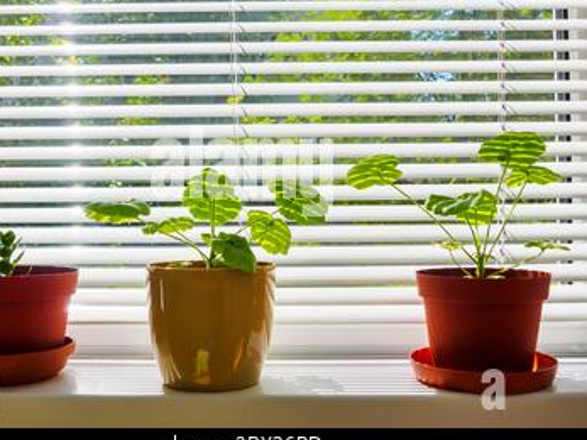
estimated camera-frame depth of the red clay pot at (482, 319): 102 centimetres.
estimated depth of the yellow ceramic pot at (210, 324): 102 centimetres.
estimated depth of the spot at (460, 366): 103 centimetres.
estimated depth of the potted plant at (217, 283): 102 centimetres.
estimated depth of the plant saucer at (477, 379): 101 centimetres.
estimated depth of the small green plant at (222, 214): 107 centimetres.
